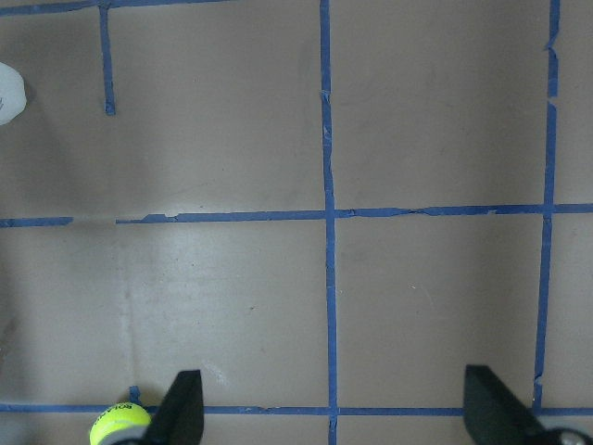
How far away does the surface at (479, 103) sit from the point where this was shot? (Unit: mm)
458 mm

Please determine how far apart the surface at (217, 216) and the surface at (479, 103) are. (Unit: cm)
31 cm

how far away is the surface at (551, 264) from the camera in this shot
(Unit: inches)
19 in

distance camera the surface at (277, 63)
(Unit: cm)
47 cm

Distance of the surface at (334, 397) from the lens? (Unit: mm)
517 mm

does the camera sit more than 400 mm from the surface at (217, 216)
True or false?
true

